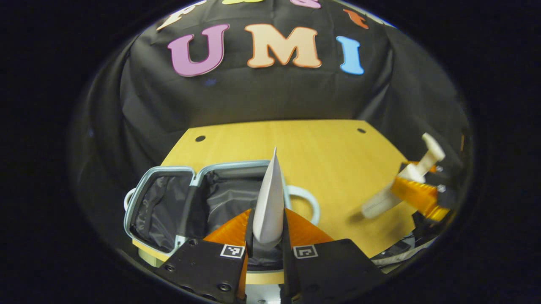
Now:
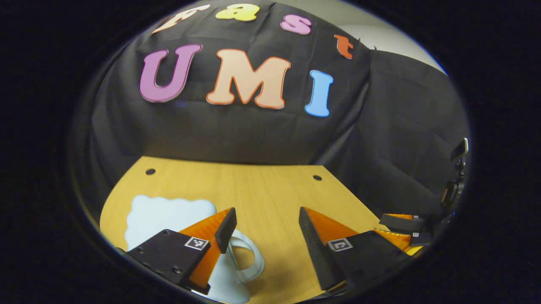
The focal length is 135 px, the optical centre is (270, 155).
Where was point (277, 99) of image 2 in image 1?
[314, 59]
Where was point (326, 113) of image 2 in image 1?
[361, 71]
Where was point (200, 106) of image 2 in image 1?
[242, 72]
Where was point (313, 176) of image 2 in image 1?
[358, 129]
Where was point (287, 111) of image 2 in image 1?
[325, 69]
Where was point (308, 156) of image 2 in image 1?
[350, 111]
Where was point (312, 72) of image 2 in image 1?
[338, 38]
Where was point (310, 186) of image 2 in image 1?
[356, 138]
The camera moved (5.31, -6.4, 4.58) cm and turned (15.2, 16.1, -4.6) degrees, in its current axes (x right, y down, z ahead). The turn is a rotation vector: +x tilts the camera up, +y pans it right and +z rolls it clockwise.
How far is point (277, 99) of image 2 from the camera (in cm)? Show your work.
In image 1: (314, 59)
Lens distortion: too large to triangulate
Estimated depth ≈ 55.1 cm
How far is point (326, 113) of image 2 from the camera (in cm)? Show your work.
In image 1: (361, 71)
Lens distortion: too large to triangulate
Estimated depth ≈ 67.9 cm
